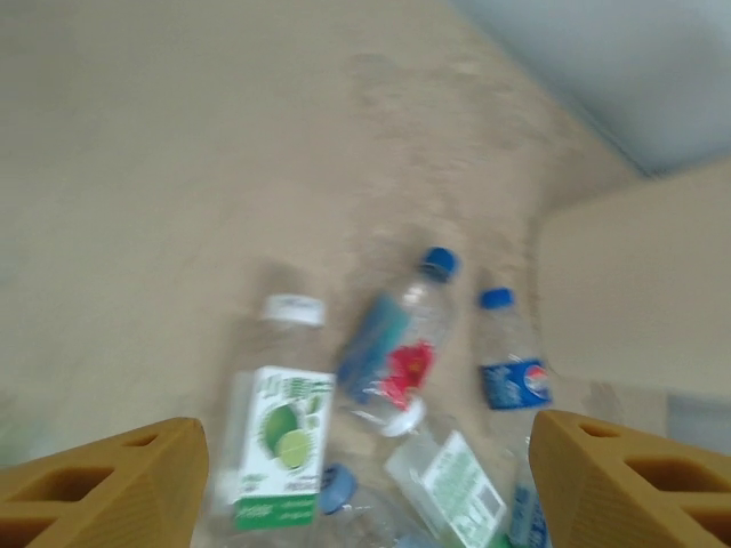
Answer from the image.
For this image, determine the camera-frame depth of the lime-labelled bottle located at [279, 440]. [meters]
~0.27m
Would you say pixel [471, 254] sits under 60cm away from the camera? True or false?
True
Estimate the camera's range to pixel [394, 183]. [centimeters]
~41cm
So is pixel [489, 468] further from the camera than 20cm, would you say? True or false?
True
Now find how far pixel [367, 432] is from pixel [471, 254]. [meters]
~0.21m
